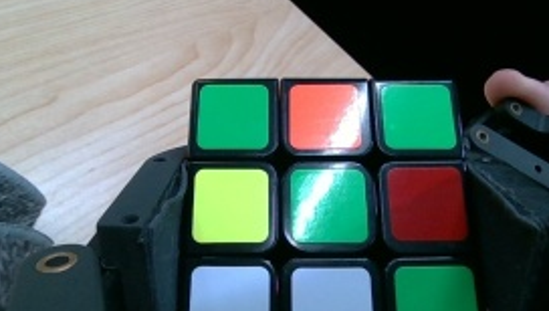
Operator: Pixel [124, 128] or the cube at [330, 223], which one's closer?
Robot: the cube at [330, 223]
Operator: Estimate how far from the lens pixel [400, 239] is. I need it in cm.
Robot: about 8.5 cm
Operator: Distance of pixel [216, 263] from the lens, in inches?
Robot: about 3.4 in
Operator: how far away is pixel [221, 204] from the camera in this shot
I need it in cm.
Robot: about 9.0 cm
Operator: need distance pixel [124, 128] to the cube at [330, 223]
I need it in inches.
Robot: about 8.1 in
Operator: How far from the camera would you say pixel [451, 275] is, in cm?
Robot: about 8.2 cm
